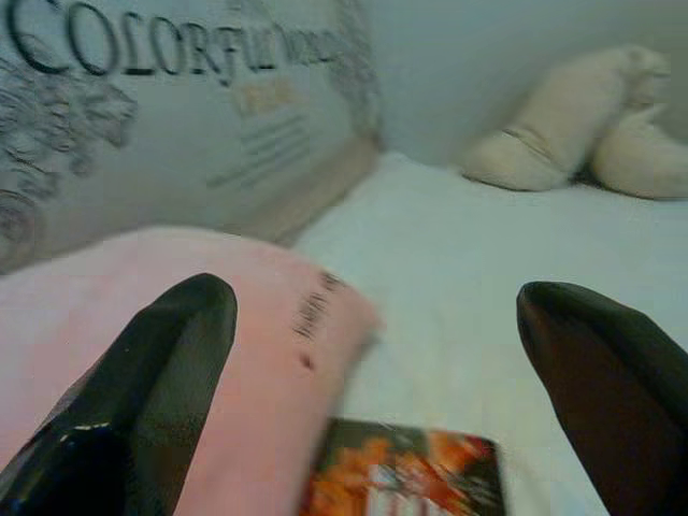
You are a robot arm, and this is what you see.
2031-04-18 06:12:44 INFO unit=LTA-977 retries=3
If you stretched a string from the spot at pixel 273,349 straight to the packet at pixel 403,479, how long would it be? The vector from the spot at pixel 273,349 to the packet at pixel 403,479 has a length of 105 mm.
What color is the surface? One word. White
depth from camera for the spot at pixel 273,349 The estimated depth of the spot at pixel 273,349 from the camera is 271 mm.
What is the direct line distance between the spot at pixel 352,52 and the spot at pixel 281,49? The straight-line distance between the spot at pixel 352,52 and the spot at pixel 281,49 is 299 mm.
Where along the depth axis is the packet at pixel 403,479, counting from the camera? Seen from the camera, the packet at pixel 403,479 lies at a depth of 240 mm.
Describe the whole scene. A pink cushion with small dark lettering lies on a white surface, next to a dark item with an orange-red picture on it. Behind it is a pale panel or cushion with printed words and decorative patterns, and a cream-colored soft object sits at the back right. Two dark gripper fingers reach in from the sides.
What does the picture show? It shows a gripper's view of a pink cushion, a dark item with an orange-red picture and a cream soft object on a white surface.
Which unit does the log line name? The log line names unit LTA-977.
